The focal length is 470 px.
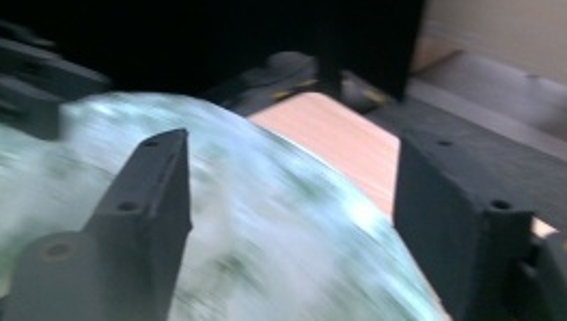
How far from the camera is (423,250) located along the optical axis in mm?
92

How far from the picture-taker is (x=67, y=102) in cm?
25.1

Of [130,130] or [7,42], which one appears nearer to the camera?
[130,130]

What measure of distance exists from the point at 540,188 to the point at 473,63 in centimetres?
83.5

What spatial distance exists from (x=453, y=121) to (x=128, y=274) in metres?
1.86

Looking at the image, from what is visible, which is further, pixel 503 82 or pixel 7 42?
pixel 503 82

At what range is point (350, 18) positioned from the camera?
1.62m

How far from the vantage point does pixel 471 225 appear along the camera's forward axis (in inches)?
2.95

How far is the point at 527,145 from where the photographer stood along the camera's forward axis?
1.68m

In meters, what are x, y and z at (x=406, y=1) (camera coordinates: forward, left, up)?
(1.425, -0.372, 0.487)

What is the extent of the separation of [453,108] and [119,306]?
6.353 feet

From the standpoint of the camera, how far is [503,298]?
77 millimetres

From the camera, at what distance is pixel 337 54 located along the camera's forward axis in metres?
1.77

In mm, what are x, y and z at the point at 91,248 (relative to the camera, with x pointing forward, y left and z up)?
(64, 27, -12)

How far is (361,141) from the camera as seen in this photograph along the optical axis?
64.4 cm

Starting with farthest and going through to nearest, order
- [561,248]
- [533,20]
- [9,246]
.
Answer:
[533,20] → [9,246] → [561,248]

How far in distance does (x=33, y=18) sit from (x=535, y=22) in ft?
4.86

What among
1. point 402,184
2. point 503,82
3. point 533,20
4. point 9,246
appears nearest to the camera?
point 402,184

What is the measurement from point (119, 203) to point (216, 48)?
1642 mm

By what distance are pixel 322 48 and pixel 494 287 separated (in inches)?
67.81

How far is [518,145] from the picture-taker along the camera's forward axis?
1.68 metres

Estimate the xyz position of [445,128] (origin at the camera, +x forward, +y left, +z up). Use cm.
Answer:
(177.9, -59.8, 12.3)

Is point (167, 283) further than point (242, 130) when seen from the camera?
No
